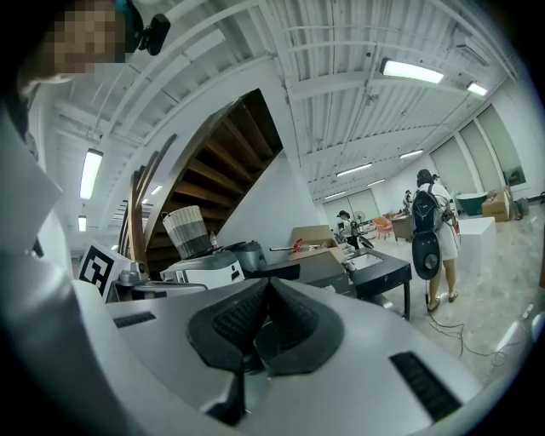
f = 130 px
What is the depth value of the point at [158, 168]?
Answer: 4 feet
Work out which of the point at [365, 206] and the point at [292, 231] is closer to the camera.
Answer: the point at [292, 231]
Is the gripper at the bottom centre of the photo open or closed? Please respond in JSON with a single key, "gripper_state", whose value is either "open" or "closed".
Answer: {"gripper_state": "closed"}
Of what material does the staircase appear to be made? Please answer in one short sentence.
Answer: The staircase appears to be made of wood.
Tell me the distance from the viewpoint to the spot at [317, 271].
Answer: 2 feet
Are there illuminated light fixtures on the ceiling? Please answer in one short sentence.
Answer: Yes, there are several illuminated light fixtures on the ceiling.
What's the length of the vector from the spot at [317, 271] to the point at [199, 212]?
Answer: 4 feet
